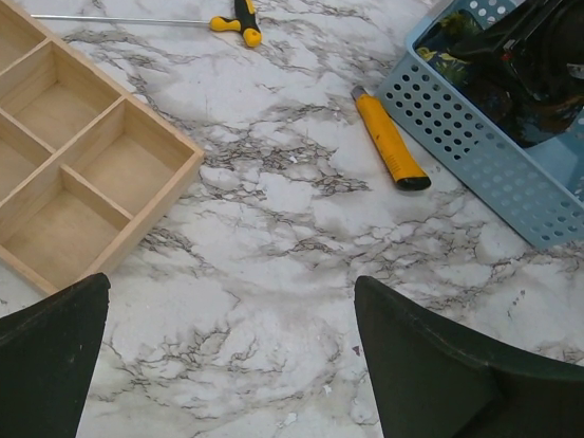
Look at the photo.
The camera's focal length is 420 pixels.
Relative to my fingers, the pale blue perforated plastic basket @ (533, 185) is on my right.
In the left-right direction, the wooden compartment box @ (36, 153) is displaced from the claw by 6.3 inches to the left.
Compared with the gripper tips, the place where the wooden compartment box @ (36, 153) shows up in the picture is higher.
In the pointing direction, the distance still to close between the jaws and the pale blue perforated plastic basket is 9.0 inches.
